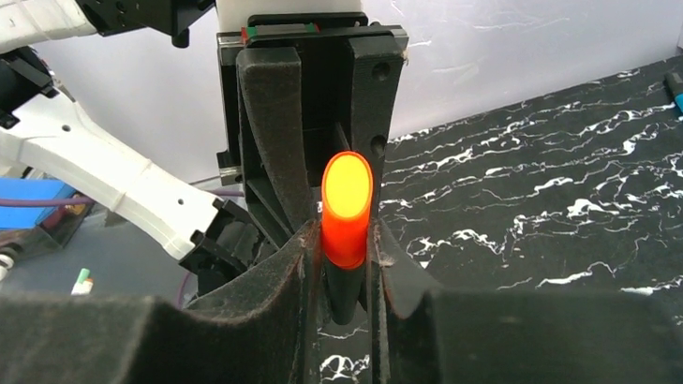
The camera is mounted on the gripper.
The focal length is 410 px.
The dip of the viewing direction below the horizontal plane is 41 deg.
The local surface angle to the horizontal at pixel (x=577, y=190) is 0 deg.
